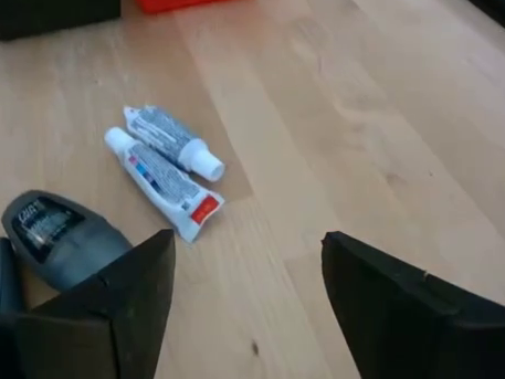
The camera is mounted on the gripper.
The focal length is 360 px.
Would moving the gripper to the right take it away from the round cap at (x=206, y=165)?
Yes
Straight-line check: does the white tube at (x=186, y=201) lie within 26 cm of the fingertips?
Yes
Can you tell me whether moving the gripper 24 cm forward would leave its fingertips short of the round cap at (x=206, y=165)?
No
